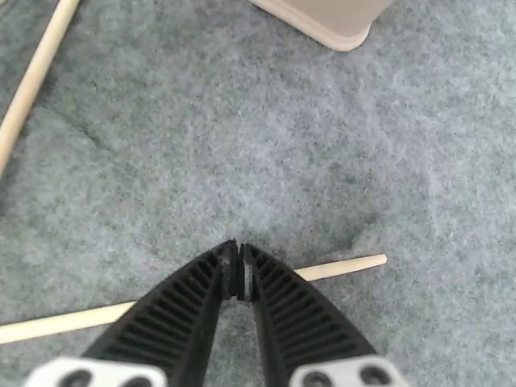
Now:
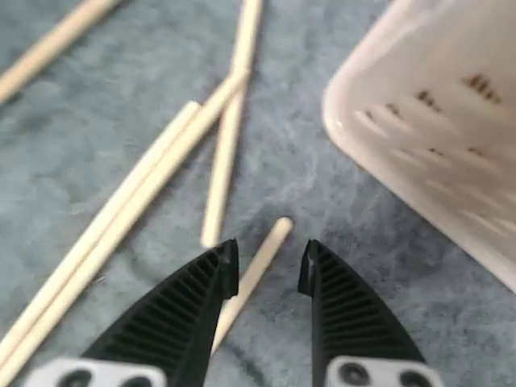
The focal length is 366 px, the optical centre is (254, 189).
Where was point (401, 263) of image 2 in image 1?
[202, 16]
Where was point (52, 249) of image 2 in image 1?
out of view
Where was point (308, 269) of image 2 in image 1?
on the gripper
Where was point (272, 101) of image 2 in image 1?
out of view
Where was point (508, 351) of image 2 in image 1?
[324, 82]
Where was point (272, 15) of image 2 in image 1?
out of view
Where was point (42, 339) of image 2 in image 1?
out of view
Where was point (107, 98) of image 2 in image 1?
out of view
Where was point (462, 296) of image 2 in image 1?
[265, 39]
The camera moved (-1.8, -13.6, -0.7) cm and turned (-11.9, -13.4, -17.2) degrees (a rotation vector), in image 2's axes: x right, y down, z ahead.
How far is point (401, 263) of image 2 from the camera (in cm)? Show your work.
In image 1: (202, 16)
Lens distortion: small
With the camera's turn undone = (202, 16) rotated by (11.9, 13.4, 17.2) degrees = (360, -86)
Disparity in y = -86 - 263 = -349 px
Pixels from centre = -86 - 189 = -275 px
Depth = (focal length · move down - pixels from centre · move ahead) / disparity = (366 · (-13.6) - (-275) · (-0.7)) / (-349) = (-4977.6 - 192.5) / (-349) = -5170.1 / (-349) = 14.8 cm
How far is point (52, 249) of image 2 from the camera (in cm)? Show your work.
In image 1: out of view, so can't triangulate
Depth ≈ 14.6 cm
